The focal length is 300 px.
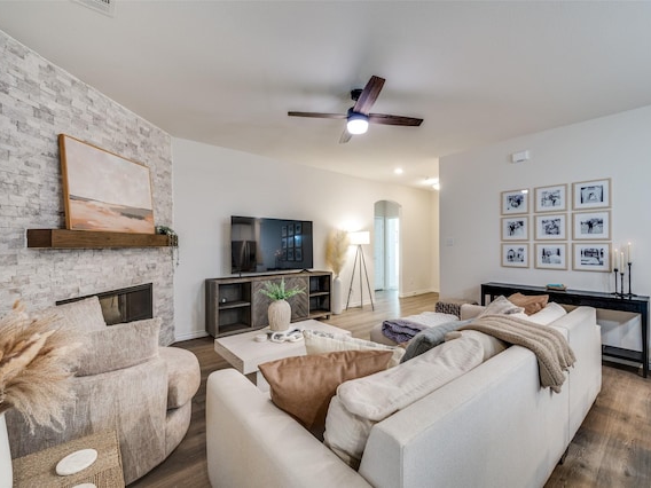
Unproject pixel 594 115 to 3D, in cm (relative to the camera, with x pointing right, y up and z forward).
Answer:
(284, 136, 318)

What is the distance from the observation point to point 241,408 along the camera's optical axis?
1.09 metres

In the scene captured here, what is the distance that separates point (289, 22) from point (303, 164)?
321cm

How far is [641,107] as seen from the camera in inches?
118

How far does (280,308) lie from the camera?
267 centimetres

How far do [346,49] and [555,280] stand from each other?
11.4 feet

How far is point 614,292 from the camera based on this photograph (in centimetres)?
310

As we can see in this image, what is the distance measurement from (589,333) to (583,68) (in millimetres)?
1993

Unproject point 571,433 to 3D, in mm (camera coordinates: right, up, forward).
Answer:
(1417, -1094, 1734)

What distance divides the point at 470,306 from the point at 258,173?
3375 millimetres

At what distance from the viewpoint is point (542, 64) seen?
2.25 m

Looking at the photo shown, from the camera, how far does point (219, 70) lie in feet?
7.60

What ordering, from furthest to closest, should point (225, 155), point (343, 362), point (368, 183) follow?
point (368, 183)
point (225, 155)
point (343, 362)

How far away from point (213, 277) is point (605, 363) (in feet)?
15.1

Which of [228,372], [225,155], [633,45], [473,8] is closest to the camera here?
[228,372]

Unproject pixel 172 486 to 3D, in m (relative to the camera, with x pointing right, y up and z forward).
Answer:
(-0.79, -1.25, 1.54)

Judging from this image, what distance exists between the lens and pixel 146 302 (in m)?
3.26

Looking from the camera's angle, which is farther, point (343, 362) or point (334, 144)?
point (334, 144)

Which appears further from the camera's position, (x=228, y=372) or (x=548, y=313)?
(x=548, y=313)

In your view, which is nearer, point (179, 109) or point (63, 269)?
point (63, 269)

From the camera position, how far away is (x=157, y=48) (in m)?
2.06

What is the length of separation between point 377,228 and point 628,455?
623cm

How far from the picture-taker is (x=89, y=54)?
6.97ft
